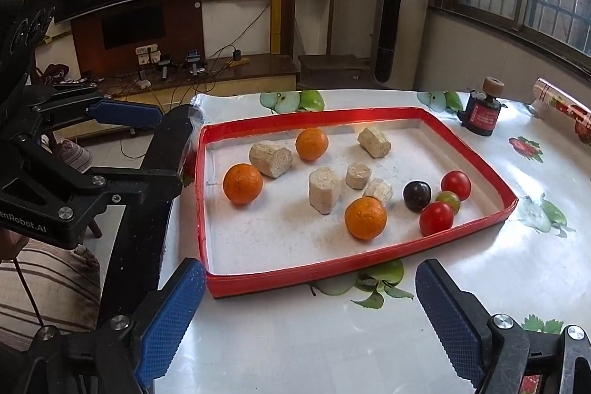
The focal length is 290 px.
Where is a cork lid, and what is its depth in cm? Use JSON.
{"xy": [493, 86], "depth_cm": 36.0}
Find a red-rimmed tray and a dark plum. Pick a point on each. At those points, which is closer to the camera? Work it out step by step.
Red-rimmed tray: pixel (347, 262), depth ≈ 19.2 cm
Dark plum: pixel (417, 195), depth ≈ 25.8 cm
Compare the depths: 19.2 < 25.8
Closer to the camera: red-rimmed tray
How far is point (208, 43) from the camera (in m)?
1.888
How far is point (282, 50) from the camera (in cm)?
200.6
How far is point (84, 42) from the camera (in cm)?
151.8
